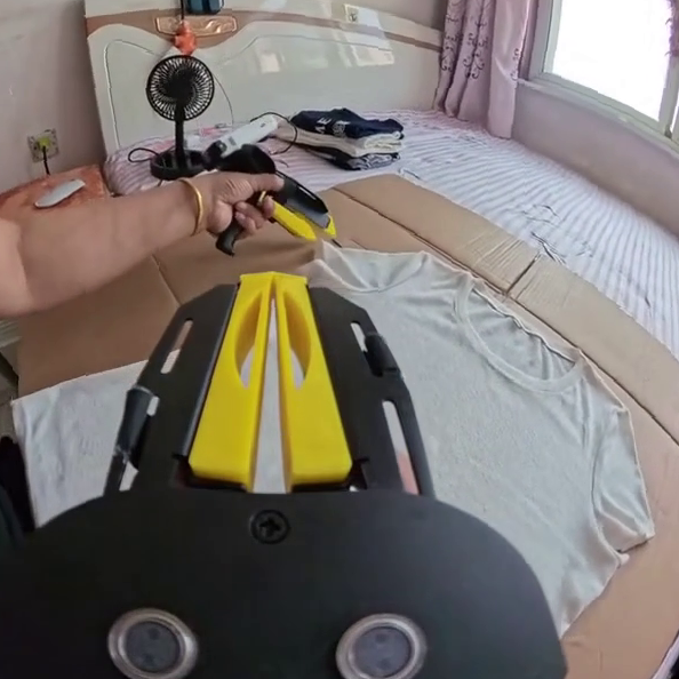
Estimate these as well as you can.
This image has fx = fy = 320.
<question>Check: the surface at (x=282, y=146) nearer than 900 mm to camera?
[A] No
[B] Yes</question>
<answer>[A] No</answer>
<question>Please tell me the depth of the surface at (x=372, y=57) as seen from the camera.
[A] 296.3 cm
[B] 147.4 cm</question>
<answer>[B] 147.4 cm</answer>
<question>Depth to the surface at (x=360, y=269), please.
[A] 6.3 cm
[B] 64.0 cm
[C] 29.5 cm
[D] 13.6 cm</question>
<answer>[B] 64.0 cm</answer>
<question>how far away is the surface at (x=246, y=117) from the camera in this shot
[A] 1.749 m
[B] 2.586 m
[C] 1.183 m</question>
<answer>[C] 1.183 m</answer>
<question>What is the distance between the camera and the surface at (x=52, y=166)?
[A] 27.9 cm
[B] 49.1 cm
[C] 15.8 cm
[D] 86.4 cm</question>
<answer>[D] 86.4 cm</answer>
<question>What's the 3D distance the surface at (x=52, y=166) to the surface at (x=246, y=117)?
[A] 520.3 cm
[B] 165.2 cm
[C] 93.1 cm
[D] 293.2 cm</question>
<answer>[C] 93.1 cm</answer>
